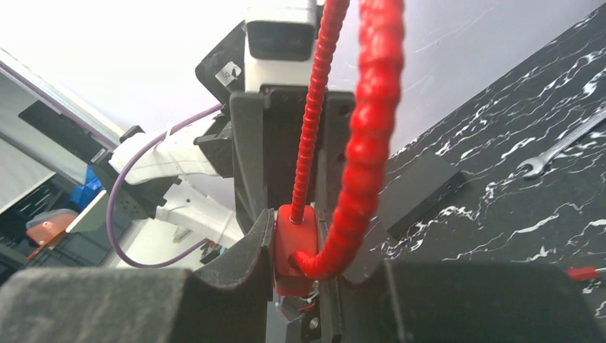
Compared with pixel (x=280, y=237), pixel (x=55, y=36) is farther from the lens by 0.542 meters.
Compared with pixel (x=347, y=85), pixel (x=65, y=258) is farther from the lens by 1.389 meters.
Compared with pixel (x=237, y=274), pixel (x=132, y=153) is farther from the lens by 0.345 meters.
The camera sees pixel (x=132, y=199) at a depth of 0.466 meters.
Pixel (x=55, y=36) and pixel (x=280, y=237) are 0.825 meters apart.
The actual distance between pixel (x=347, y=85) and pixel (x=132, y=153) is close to 0.473 meters.
